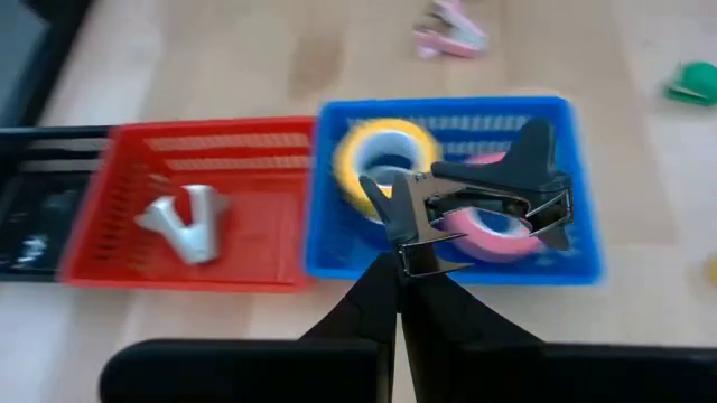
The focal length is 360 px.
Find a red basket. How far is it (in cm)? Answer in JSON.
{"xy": [244, 156], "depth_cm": 27.3}
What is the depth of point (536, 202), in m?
0.096
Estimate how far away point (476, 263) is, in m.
0.216
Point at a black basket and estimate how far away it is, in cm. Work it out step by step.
Pixel: (48, 155)
Endpoints: (54, 128), (54, 273)
Span in pixels = 273 - 128 = 145 px
Physical span ≈ 11.1 cm
Depth = focal length × physical span / span in pixels = 360 × 11.1 / 145 = 27.6 cm
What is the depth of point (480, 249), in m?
0.203
